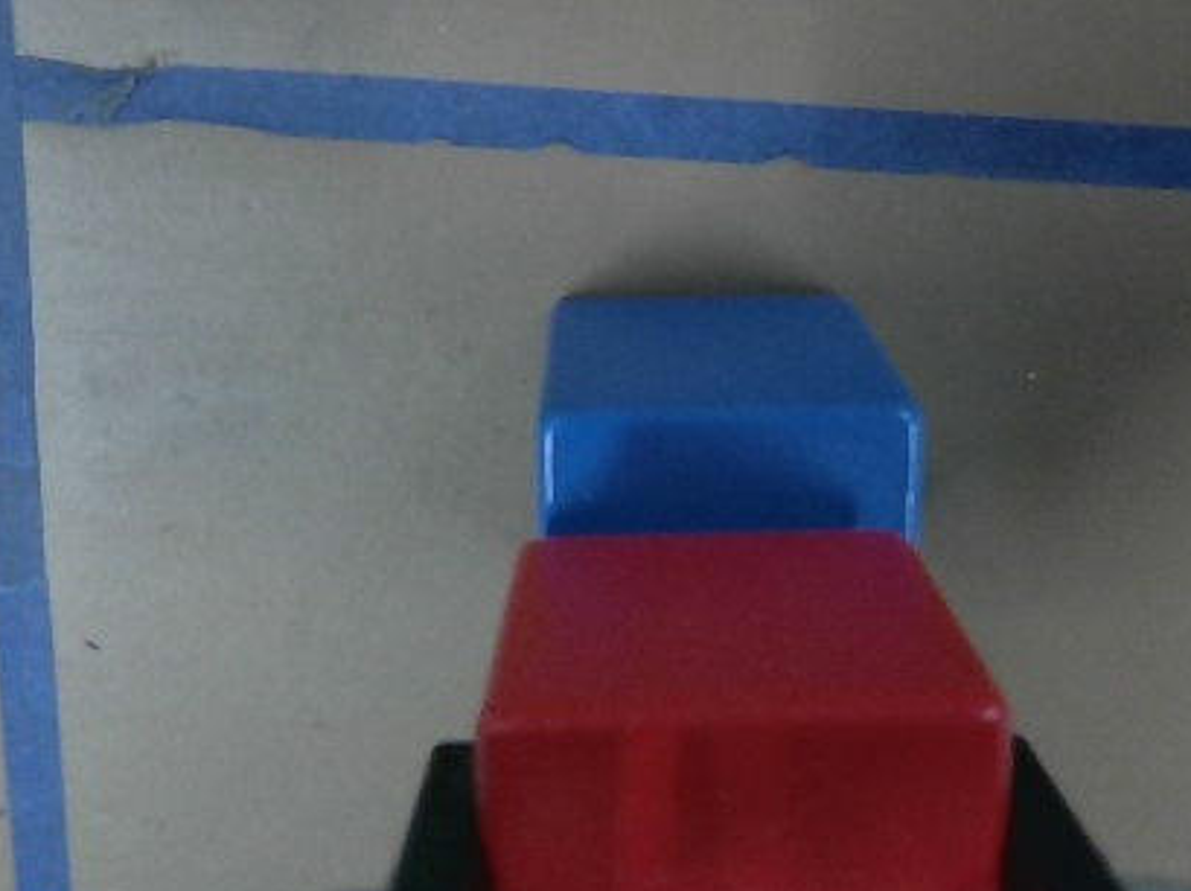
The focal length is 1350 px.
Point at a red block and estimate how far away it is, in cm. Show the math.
Pixel: (746, 732)
Edges: (479, 777), (1009, 777)
Span in the image = 1009 − 479 = 530 px
True span ≈ 5.1 cm
Depth = focal length × true span / span in the image = 1350 × 5.1 / 530 = 13.0 cm
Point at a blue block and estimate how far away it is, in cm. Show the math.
Pixel: (752, 412)
Edges: (543, 412), (921, 418)
Span in the image = √((921 − 543)² + (418 − 412)²) = 378 px
True span ≈ 4.8 cm
Depth = focal length × true span / span in the image = 1350 × 4.8 / 378 = 17.1 cm
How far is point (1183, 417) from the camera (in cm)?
22.3
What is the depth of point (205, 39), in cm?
20.1
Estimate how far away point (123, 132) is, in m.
0.205
